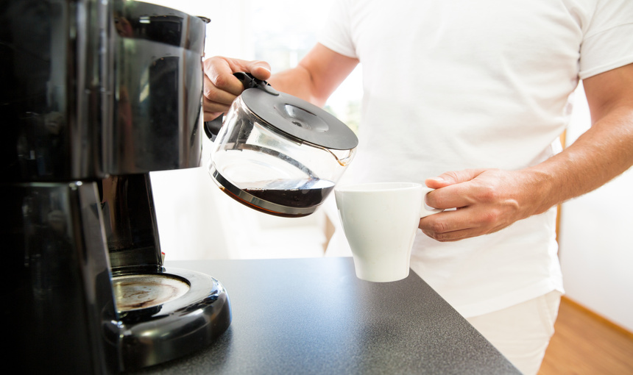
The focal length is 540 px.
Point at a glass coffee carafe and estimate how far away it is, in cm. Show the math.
Pixel: (280, 151)
Opposite edges: (219, 130), (341, 173)
Span in pixels = √((341 - 219)² + (173 - 130)²) = 129 px
Actual span ≈ 14.2 cm
Depth = focal length · actual span / span in pixels = 540 · 14.2 / 129 = 59.4 cm
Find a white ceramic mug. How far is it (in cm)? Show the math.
Pixel: (382, 226)
Opposite edges: (377, 281), (386, 182)
Span in pixels = √((386 - 377)² + (281 - 182)²) = 99 px
Actual span ≈ 10.0 cm
Depth = focal length · actual span / span in pixels = 540 · 10.0 / 99 = 54.5 cm
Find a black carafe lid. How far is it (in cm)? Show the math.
Pixel: (295, 115)
Opposite edges: (235, 74), (355, 146)
Span in pixels = √((355 - 235)² + (146 - 74)²) = 140 px
Actual span ≈ 15.1 cm
Depth = focal length · actual span / span in pixels = 540 · 15.1 / 140 = 58.2 cm
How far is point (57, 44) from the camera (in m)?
0.378
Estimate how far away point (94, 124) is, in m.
0.391
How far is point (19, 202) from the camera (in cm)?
39.4
